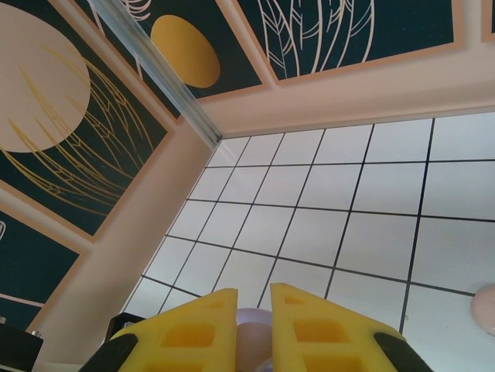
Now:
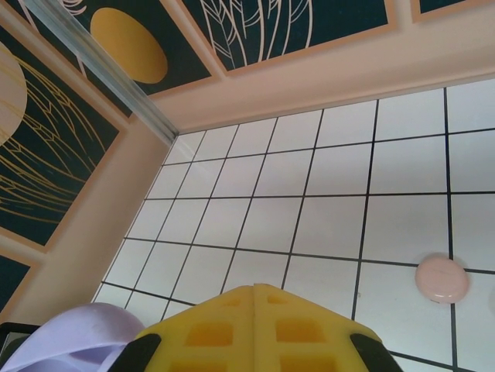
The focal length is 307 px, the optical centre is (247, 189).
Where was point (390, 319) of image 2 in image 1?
[441, 348]
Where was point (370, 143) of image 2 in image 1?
[423, 163]
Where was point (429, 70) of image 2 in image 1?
[494, 91]
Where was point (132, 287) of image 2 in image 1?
[171, 284]
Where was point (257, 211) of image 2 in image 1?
[301, 221]
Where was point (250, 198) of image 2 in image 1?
[293, 208]
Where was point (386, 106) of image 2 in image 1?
[442, 125]
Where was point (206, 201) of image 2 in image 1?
[249, 206]
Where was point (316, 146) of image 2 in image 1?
[365, 161]
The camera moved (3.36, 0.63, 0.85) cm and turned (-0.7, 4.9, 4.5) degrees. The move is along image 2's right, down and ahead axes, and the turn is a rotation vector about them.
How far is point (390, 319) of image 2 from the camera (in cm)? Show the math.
In image 1: (441, 348)
Lens distortion: small
Without the rotation = (441, 348) rotated by (0.7, -4.9, -4.5) degrees = (416, 322)
Disparity in x = 416 - 390 = 26 px
Pixels from centre = 416 - 247 = 169 px
Depth = (focal length * move right - pixels from centre * move ahead) / disparity = (307 * 3.36 - 169 * 0.85) / 26 = (1031.52 - 143.65) / 26 = 887.87 / 26 = 34.1 cm
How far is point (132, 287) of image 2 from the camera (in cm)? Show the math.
In image 1: (171, 284)
Lens distortion: small
Without the rotation = (171, 284) rotated by (0.7, -4.9, -4.5) degrees = (151, 289)
Disparity in x = 151 - 132 = 19 px
Pixels from centre = 151 - 247 = -96 px
Depth = (focal length * move right - pixels from centre * move ahead) / disparity = (307 * 3.36 - (-96) * 0.85) / 19 = (1031.52 - (-81.6)) / 19 = 1113.12 / 19 = 58.6 cm
